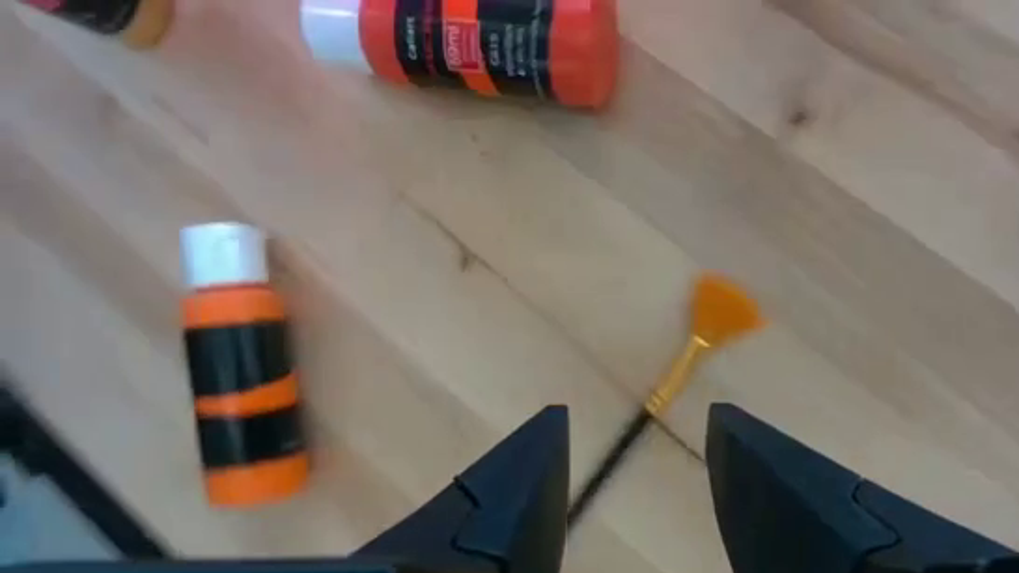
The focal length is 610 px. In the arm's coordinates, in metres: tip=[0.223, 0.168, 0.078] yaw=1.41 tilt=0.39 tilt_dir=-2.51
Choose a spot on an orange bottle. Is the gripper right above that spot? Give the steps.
Orange bottle: at (234, 310)
Where the gripper would land: (706, 366)
Offset right in the picture ≈ -0.158 m
Offset up in the picture ≈ 0.016 m
Picture right, in the arm's axes = (cos(yaw), sin(yaw)) = (cos(1.41), sin(1.41)) = (0.160, 0.987)
Picture up, in the arm's axes = (-sin(yaw), cos(yaw)) = (-0.987, 0.160)
Move = offset right × picture right + offset up × picture up = -0.158 × (0.160, 0.987) + 0.016 × (-0.987, 0.160) = (-0.041, -0.153) m
Goal = tip + move = (0.223, 0.168) + (-0.041, -0.153) = (0.182, 0.015) m
Length of the move = √((-0.041)² + (-0.153)²) = 0.158 m
Lined up (within 0.02 m)? 0.158 ≥ 0.02, so no
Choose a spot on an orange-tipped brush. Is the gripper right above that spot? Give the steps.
Orange-tipped brush: at (728, 316)
Where the gripper would land: (706, 366)
Offset right in the picture ≈ 0.006 m
Offset up in the picture ≈ 0.016 m
Picture right, in the arm's axes = (cos(yaw), sin(yaw)) = (cos(1.41), sin(1.41)) = (0.160, 0.987)
Picture up, in the arm's axes = (-sin(yaw), cos(yaw)) = (-0.987, 0.160)
Move = offset right × picture right + offset up × picture up = 0.006 × (0.160, 0.987) + 0.016 × (-0.987, 0.160) = (-0.015, 0.008) m
Goal = tip + move = (0.223, 0.168) + (-0.015, 0.008) = (0.208, 0.176) m
Length of the move = √((-0.015)² + 0.008²) = 0.017 m
Lined up (within 0.02 m)? 0.017 < 0.02, so yes
